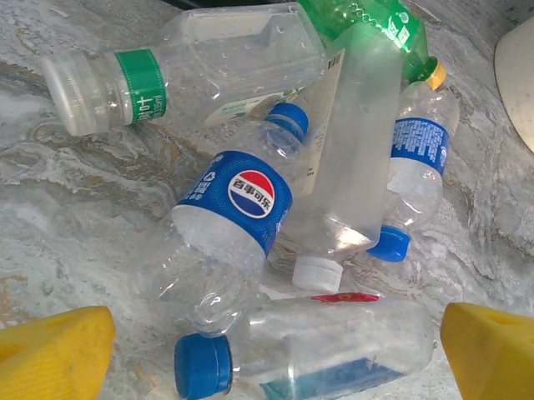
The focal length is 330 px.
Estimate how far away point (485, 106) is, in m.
0.431
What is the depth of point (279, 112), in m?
0.224
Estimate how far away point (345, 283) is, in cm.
25.7
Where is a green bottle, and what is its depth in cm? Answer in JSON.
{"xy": [332, 17], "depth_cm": 26.8}
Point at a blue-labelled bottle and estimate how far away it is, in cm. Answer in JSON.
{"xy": [203, 257], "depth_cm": 14.9}
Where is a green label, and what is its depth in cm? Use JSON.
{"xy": [139, 66], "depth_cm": 16.4}
